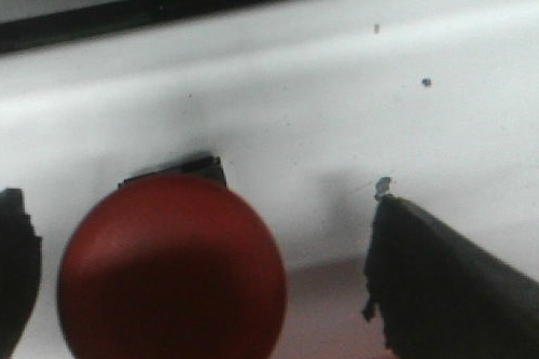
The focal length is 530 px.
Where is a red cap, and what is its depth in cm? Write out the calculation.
Pixel: (171, 284)
Opposite edges: (58, 274), (285, 274)
Size in pixels = 285 − 58 = 227 px
Real size ≈ 3.9 cm
Distance from the camera = focal length × real size ÷ size in pixels = 530 × 3.9 ÷ 227 = 9.1 cm
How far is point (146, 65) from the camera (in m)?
0.169
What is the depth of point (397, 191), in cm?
16.4
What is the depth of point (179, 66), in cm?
16.9
